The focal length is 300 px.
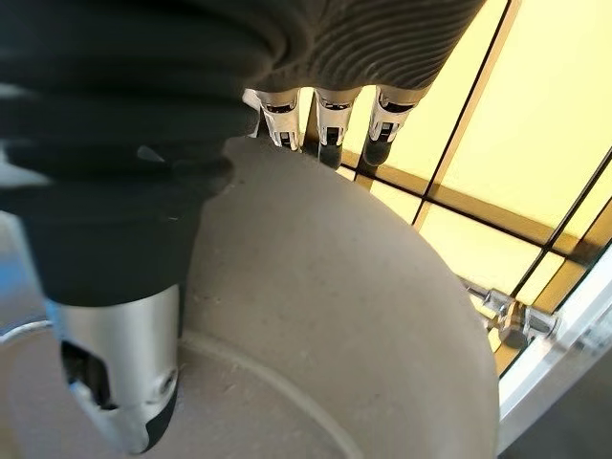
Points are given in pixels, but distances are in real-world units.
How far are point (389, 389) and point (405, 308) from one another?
0.085 ft

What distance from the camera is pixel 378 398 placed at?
0.288 feet

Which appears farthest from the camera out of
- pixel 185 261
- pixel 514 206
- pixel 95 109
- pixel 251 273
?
pixel 514 206

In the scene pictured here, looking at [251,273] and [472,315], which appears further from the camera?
[472,315]

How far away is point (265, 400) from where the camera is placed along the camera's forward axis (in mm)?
84

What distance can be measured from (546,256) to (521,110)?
13.54 inches

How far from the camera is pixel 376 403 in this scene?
3.44 inches

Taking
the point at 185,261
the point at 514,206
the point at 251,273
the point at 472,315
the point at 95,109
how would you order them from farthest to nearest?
1. the point at 514,206
2. the point at 472,315
3. the point at 251,273
4. the point at 185,261
5. the point at 95,109

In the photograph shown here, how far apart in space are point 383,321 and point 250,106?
73mm

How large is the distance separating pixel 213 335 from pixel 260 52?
0.07 meters

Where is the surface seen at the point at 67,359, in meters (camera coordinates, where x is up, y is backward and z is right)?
(-0.025, -0.065, -0.048)

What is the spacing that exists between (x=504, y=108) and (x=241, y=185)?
0.76m

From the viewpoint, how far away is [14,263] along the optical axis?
0.10 metres

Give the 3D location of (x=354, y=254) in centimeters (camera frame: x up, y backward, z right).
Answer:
(-0.4, -10.0, 2.1)

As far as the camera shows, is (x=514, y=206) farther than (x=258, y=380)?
Yes

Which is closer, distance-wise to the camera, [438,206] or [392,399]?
[392,399]

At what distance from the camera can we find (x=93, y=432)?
11.4 centimetres

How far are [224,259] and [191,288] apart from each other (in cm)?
1.2

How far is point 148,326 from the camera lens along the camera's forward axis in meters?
0.07

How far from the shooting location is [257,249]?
3.61 inches

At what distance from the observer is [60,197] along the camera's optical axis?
4.8cm

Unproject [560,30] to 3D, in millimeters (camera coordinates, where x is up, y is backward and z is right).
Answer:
(382, -527, 480)

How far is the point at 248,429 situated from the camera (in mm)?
89
